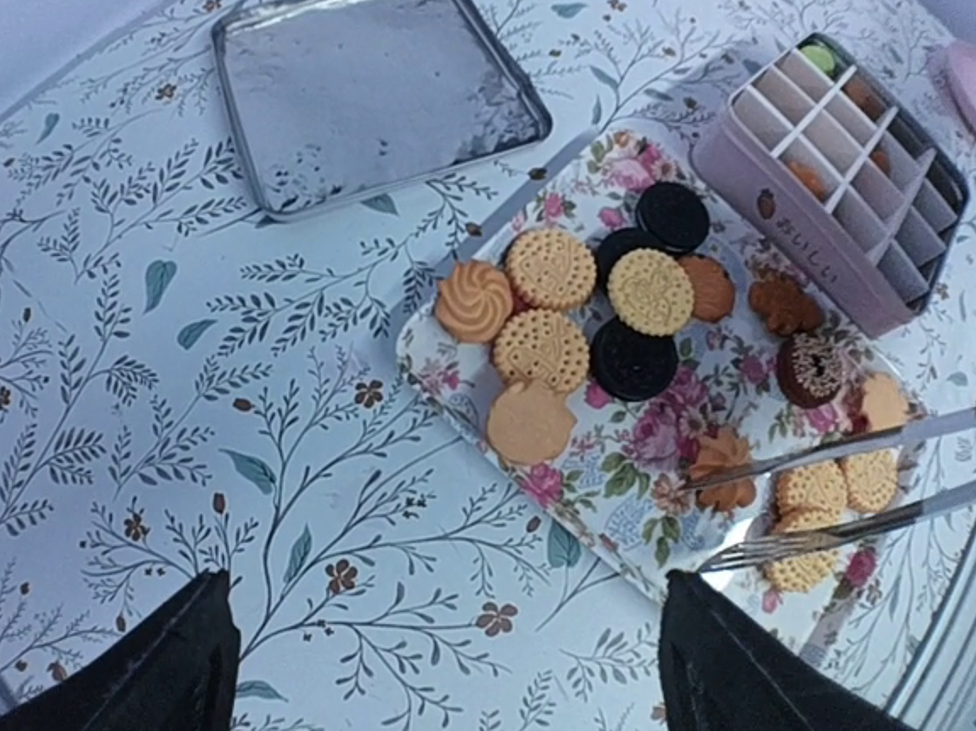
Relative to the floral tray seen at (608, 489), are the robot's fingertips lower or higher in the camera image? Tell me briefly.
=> The robot's fingertips are lower in the camera image.
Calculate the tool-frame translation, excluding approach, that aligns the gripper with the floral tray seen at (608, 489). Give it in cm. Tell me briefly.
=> You'd move 7.9 cm right and 10.6 cm down.
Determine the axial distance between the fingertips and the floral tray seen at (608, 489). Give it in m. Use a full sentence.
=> The forward distance from the fingertips along the approach axis to the floral tray seen at (608, 489) is 0.145 m.
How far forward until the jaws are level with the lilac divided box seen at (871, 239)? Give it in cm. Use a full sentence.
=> The forward offset of the lilac divided box seen at (871, 239) from the gripper's fingertips along the gripper's pointing direction is 22.8 cm.
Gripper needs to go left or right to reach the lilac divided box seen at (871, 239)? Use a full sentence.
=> To grasp the lilac divided box seen at (871, 239), the jaws have to slide right.
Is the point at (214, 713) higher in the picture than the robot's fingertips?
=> No.
